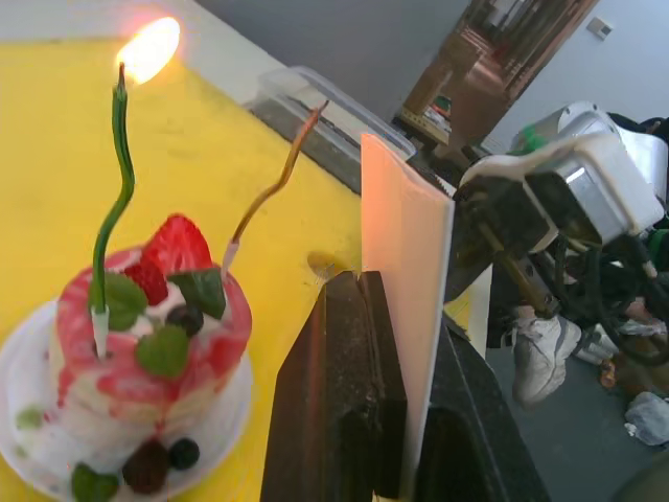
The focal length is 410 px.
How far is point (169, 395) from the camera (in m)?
0.172
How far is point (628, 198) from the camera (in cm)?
16.3
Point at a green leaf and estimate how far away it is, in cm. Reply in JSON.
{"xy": [161, 352], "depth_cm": 16.6}
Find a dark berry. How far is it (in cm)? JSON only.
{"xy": [184, 452], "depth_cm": 20.4}
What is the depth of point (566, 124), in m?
0.242
